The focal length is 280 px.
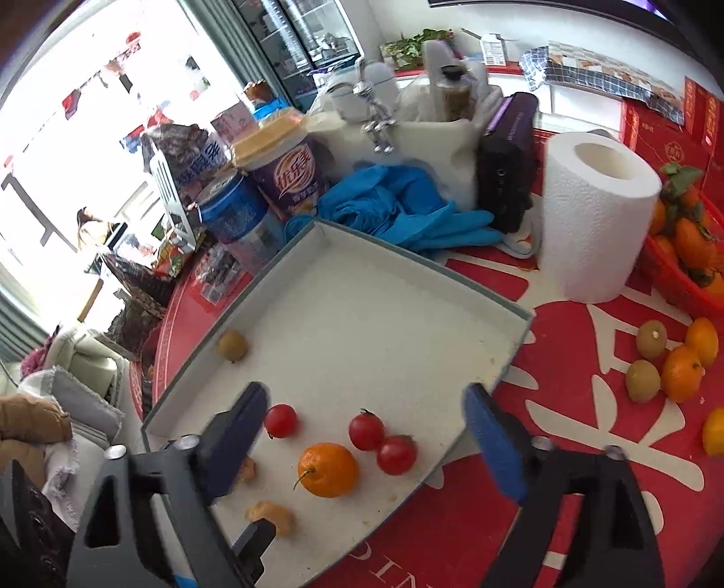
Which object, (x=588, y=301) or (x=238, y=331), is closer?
(x=588, y=301)

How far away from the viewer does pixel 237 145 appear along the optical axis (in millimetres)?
206

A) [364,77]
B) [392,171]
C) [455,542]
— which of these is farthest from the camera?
[392,171]

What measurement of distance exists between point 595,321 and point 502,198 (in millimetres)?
117

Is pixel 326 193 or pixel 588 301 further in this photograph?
pixel 326 193

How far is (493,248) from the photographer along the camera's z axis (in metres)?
0.213

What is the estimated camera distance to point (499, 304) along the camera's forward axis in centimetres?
15.5

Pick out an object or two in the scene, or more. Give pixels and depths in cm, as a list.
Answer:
- white tray (452, 276): 17.5 cm
- small brown fruit (232, 346): 22.6 cm
- tomatoes (396, 455): 13.8 cm
- paper roll (597, 222): 10.8 cm

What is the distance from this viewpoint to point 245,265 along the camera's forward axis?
0.905ft

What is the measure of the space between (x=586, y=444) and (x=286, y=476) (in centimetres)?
20.2

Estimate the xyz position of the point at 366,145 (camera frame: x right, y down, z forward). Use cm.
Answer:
(0.1, -14.3, 21.5)

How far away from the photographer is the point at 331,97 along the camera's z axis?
0.603 feet

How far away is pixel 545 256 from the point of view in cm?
16.9

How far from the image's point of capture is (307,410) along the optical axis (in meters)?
0.193

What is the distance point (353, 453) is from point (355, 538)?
6.0cm

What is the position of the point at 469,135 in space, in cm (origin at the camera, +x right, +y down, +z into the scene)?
(7.6, -12.7, 16.5)

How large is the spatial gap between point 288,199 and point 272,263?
0.069 metres

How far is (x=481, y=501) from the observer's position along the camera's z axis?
124mm
